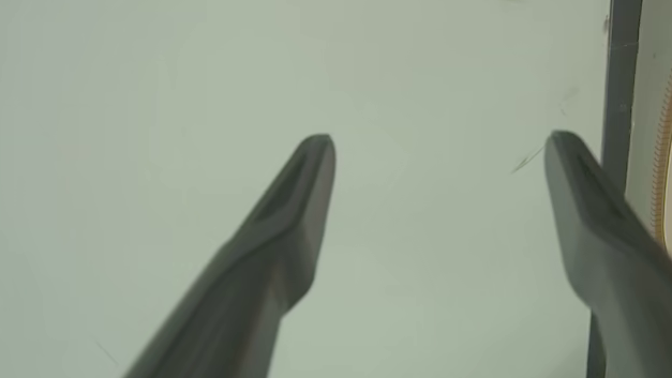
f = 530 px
the point at (x=557, y=86) or the point at (x=272, y=301) farther away = The point at (x=557, y=86).
the point at (x=32, y=343) or the point at (x=399, y=353) farther away = The point at (x=399, y=353).
the point at (x=482, y=163) distance from lens = 745 millimeters.
camera-to-point at (x=461, y=207) distance = 790 millimeters.
